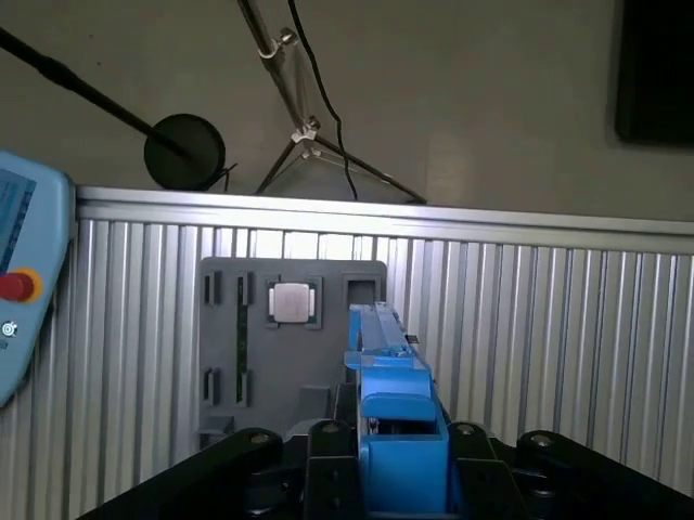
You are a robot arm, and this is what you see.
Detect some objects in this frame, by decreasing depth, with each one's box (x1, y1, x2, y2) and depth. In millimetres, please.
1. black round stand: [144, 114, 226, 191], 1251 mm
2. metal tripod: [237, 0, 426, 204], 544 mm
3. silver square chip: [268, 283, 316, 323], 455 mm

